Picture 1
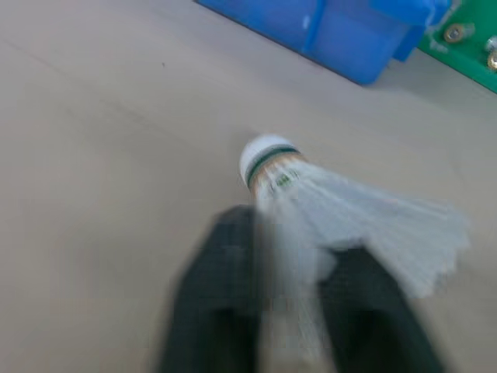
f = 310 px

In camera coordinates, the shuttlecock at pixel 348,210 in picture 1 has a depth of 0.100 metres.
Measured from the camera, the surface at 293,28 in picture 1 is 0.185 metres away.
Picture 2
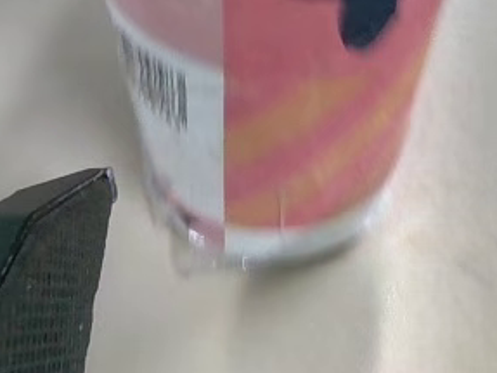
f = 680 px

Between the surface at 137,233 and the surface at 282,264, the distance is 0.030 metres.
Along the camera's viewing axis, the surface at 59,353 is 0.082 metres out.
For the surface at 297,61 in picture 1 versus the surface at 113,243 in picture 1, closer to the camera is the surface at 113,243 in picture 1.
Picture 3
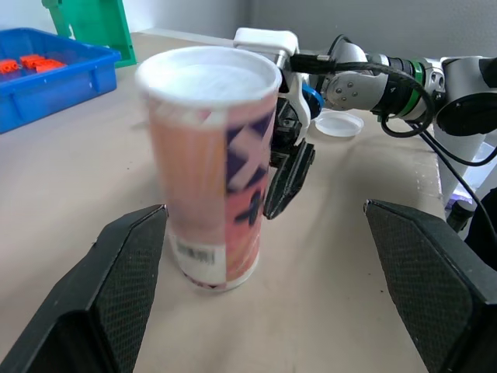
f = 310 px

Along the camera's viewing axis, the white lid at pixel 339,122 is 0.443 metres out.
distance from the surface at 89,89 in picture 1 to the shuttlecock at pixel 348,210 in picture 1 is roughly 0.128 metres
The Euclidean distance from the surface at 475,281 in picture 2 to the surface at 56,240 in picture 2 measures 0.090 metres.
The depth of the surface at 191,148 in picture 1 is 0.130 metres.
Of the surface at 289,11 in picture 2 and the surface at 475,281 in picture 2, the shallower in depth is the surface at 289,11 in picture 2.
